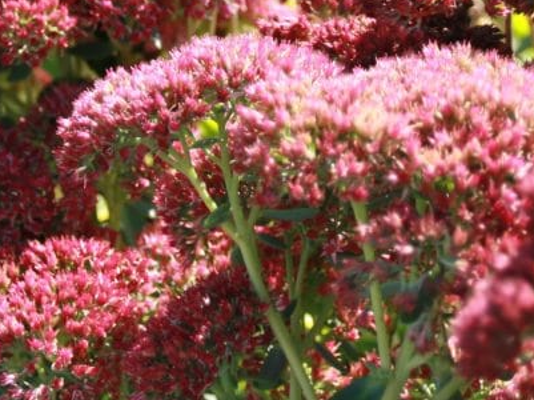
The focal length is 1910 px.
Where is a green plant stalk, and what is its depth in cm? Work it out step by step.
Position in the image: (373, 290)
Endpoints: (358, 202), (388, 368)
Size in the image = sqrt((388 - 358)^2 + (368 - 202)^2) = 169 px
Physical size ≈ 3.4 cm
Distance from the camera = focal length * physical size / size in the image = 1910 * 3.4 / 169 = 38.4 cm
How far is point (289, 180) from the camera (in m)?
0.389
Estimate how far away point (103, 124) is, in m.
0.414
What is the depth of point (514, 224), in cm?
37.1
